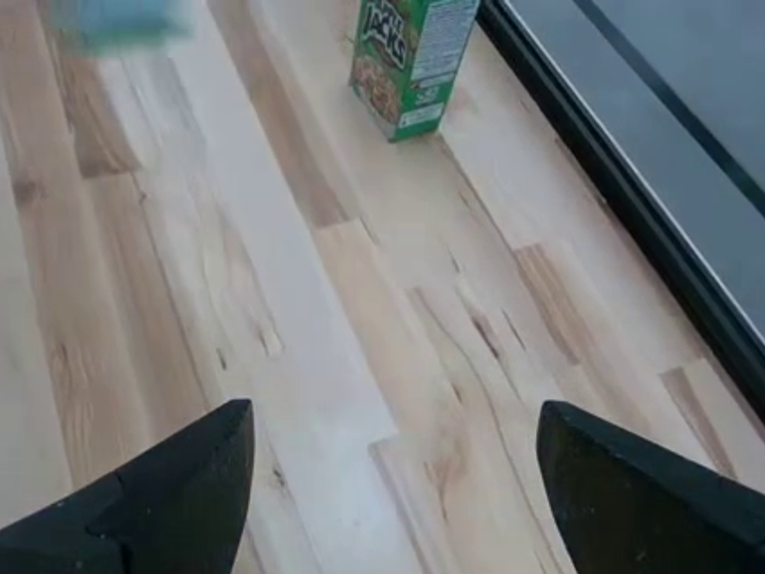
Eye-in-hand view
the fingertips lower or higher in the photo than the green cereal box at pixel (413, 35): lower
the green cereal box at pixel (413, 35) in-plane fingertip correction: right by 3 centimetres, then up by 10 centimetres
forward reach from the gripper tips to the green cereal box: 32 centimetres
